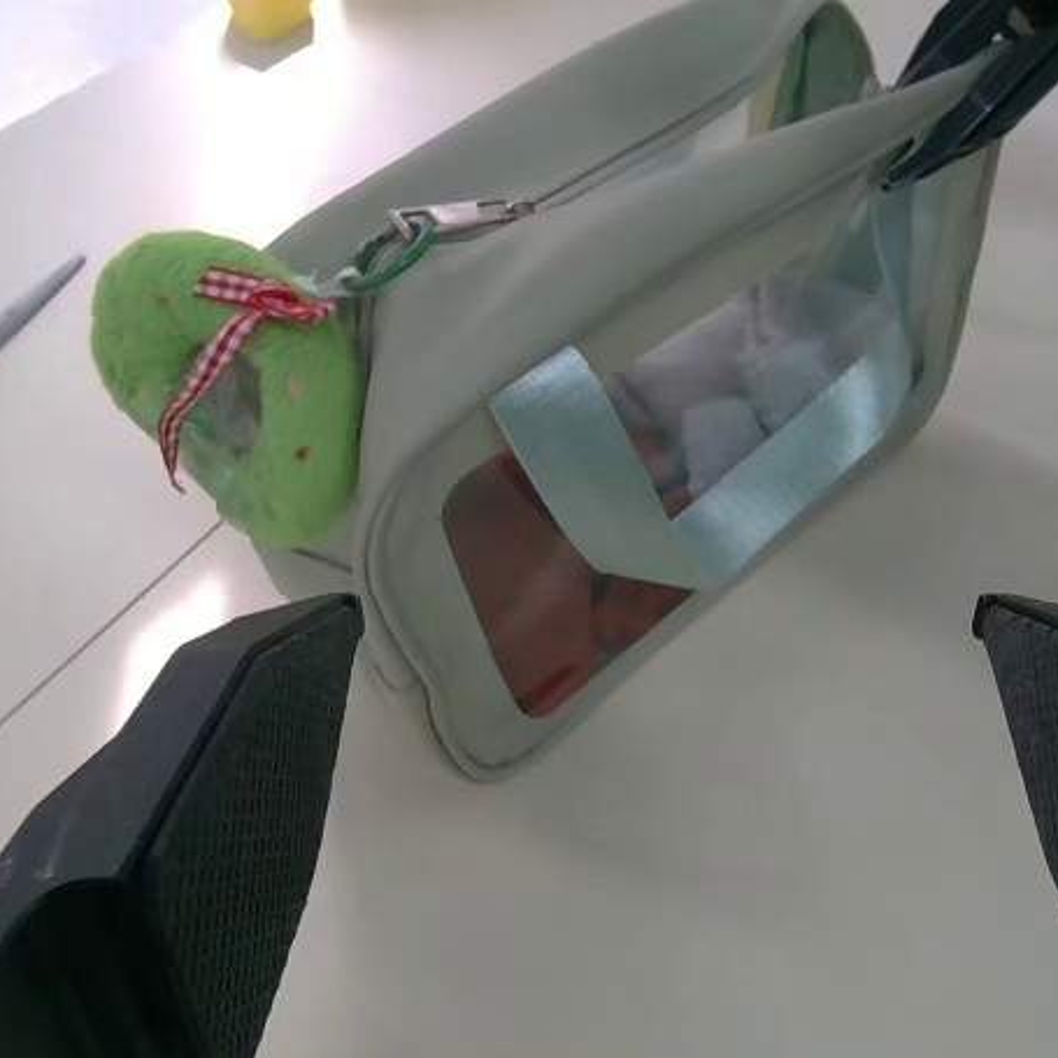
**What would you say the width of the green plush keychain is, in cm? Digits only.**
4.9

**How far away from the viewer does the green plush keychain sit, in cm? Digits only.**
19.5

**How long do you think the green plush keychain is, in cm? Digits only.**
7.3

